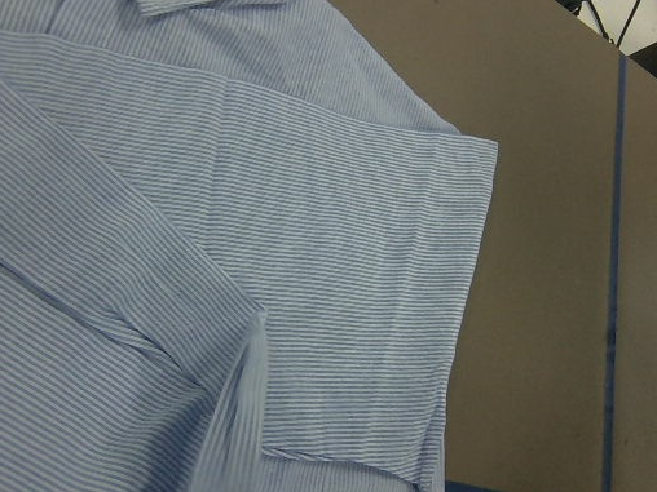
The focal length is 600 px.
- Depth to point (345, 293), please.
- Approx. 13.3 inches.
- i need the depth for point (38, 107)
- Approx. 10.5 inches.
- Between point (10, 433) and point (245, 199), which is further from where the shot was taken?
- Point (245, 199).
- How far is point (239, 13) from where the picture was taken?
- Approx. 13.2 inches.
